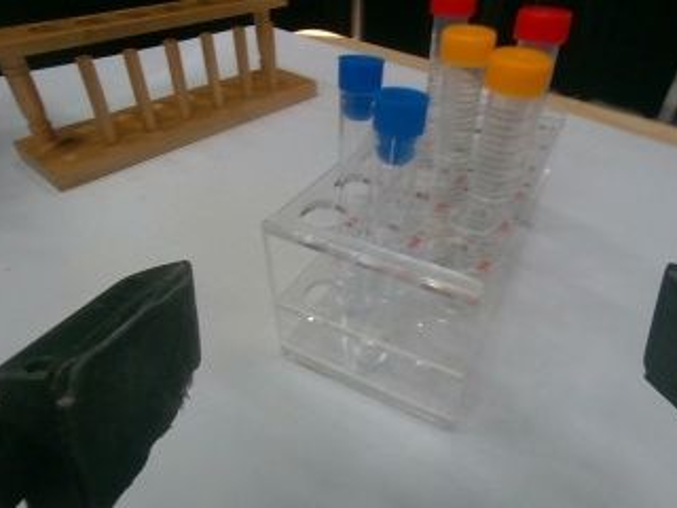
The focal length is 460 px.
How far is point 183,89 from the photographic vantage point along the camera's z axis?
359 millimetres

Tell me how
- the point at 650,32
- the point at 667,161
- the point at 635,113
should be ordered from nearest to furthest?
the point at 667,161
the point at 650,32
the point at 635,113

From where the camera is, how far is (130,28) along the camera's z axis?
33.4cm

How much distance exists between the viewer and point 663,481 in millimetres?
157

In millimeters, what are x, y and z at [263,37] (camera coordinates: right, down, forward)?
(-63, -186, 398)

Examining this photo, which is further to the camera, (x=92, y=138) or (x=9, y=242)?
(x=92, y=138)

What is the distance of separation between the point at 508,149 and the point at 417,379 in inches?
3.85

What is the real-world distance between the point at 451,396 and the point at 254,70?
389 mm

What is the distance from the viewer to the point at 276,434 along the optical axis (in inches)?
6.99

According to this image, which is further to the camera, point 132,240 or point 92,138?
point 92,138

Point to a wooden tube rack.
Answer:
[149, 96]

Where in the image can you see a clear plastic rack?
[392, 318]

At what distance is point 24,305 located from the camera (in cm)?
23.6

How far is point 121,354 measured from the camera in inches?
2.55

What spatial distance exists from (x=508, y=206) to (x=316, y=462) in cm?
11.9

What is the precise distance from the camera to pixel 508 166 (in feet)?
0.544

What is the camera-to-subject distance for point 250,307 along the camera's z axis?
231 millimetres

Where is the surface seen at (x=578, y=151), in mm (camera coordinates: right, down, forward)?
(193, -82, 355)

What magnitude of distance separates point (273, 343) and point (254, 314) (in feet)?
0.071
